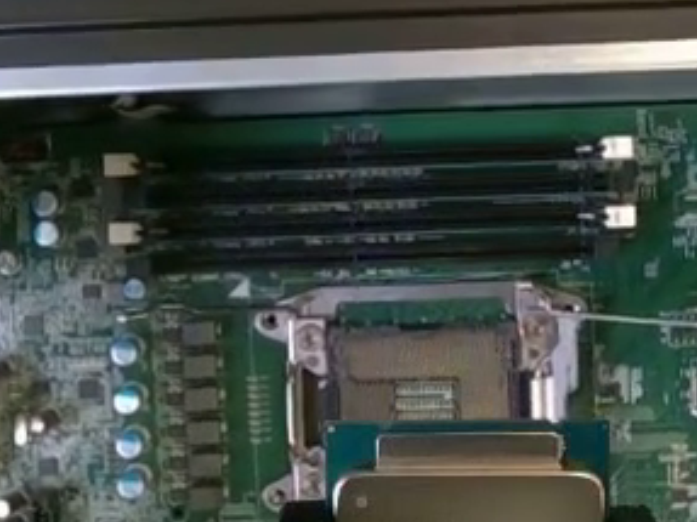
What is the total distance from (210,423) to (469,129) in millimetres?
122

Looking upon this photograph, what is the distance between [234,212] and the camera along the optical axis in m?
0.302

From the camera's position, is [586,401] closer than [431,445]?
No

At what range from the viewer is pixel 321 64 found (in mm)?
148

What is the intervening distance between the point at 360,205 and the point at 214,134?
5.1cm

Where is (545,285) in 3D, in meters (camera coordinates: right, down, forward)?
(0.062, 0.008, 0.298)

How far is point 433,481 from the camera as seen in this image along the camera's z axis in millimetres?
136

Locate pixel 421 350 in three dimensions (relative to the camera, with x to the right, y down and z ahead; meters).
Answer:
(0.023, 0.028, 0.295)

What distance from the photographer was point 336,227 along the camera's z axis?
0.983 feet

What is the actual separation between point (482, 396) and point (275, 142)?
0.102m

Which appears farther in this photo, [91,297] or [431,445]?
[91,297]

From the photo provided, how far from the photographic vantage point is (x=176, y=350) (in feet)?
1.002

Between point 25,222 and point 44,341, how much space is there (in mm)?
38

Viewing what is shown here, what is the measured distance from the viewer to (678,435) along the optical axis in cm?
29.9

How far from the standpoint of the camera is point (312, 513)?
13.9cm

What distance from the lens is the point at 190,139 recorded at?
11.90 inches

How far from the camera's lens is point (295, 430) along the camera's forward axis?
29.9 centimetres

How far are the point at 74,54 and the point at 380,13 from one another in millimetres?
48

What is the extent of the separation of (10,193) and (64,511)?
0.338 feet

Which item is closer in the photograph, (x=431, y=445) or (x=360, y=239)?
(x=431, y=445)

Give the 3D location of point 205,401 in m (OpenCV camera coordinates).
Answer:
(-0.044, 0.043, 0.299)
